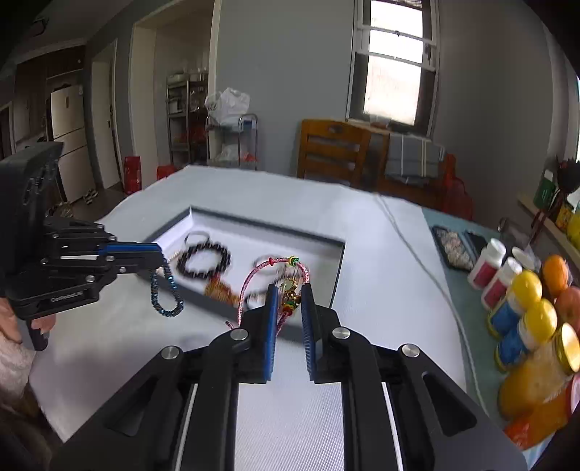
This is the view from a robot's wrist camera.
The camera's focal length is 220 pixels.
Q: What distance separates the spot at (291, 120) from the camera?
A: 123.6cm.
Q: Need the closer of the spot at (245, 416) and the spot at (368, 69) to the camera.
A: The spot at (245, 416).
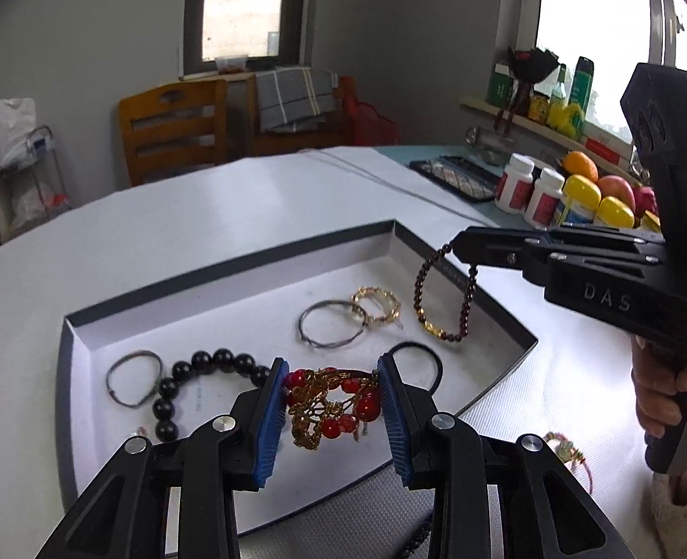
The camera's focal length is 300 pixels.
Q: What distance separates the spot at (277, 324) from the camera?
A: 22.0cm.
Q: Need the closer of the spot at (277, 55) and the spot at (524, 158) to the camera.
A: The spot at (524, 158).
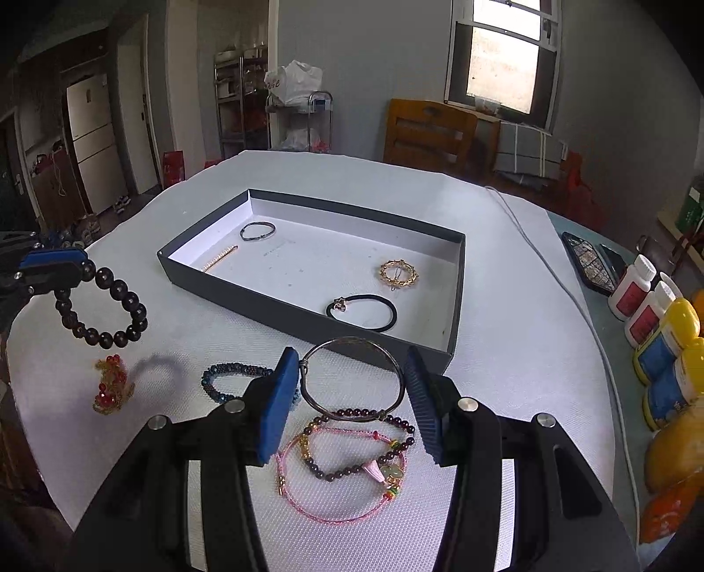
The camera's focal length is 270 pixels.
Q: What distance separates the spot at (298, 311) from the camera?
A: 19.3cm.
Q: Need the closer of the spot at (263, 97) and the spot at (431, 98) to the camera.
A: The spot at (431, 98).
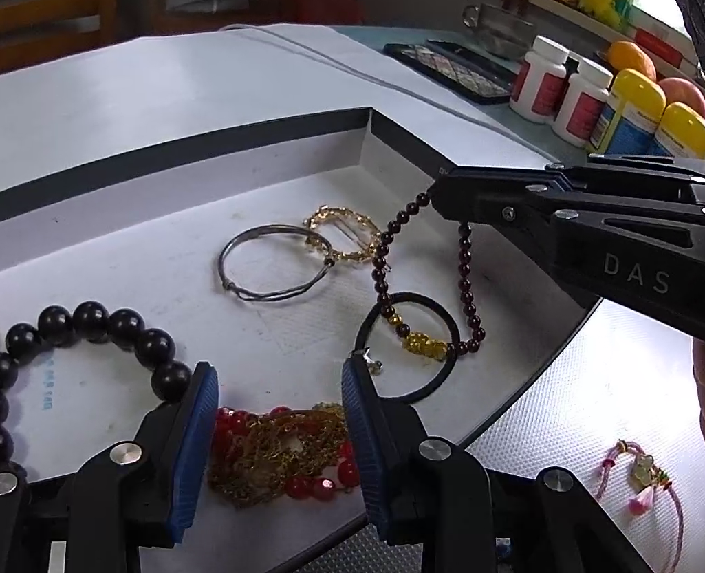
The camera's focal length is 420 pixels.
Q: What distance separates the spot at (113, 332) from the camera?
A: 13.4cm.
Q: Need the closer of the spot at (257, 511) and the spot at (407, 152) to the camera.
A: The spot at (257, 511).
